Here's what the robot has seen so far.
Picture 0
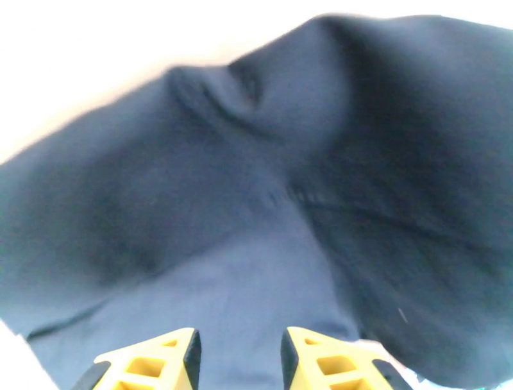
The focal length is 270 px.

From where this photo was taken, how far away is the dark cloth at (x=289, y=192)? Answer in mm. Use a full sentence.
From the look of it, the dark cloth at (x=289, y=192) is 174 mm from the camera.

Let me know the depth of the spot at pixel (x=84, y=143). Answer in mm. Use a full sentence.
The spot at pixel (x=84, y=143) sits 127 mm from the camera.

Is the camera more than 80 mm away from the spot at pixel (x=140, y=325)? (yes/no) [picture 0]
yes

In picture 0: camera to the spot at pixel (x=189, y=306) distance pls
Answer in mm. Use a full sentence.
The spot at pixel (x=189, y=306) lies at roughly 151 mm from the camera.

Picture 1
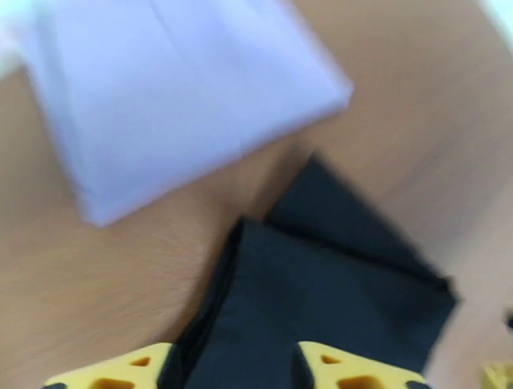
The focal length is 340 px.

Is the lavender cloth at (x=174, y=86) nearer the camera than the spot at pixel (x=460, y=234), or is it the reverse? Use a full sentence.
Depth-wise, of the lavender cloth at (x=174, y=86) and the spot at pixel (x=460, y=234), the nearer is the lavender cloth at (x=174, y=86).

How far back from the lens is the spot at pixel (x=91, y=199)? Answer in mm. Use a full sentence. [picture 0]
From the look of it, the spot at pixel (x=91, y=199) is 131 mm from the camera.

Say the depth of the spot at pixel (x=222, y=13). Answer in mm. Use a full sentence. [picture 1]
The camera's distance to the spot at pixel (x=222, y=13) comes out to 268 mm.

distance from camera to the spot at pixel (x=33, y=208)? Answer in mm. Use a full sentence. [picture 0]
The photo places the spot at pixel (x=33, y=208) at a depth of 116 mm.

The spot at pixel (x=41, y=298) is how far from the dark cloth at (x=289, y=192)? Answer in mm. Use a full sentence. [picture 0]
The straight-line distance between the dark cloth at (x=289, y=192) and the spot at pixel (x=41, y=298) is 173 mm.

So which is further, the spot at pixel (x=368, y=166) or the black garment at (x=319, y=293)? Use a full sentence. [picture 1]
As for the spot at pixel (x=368, y=166) and the black garment at (x=319, y=293), the farther away is the spot at pixel (x=368, y=166).

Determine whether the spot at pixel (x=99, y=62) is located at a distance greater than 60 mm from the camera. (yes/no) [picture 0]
yes

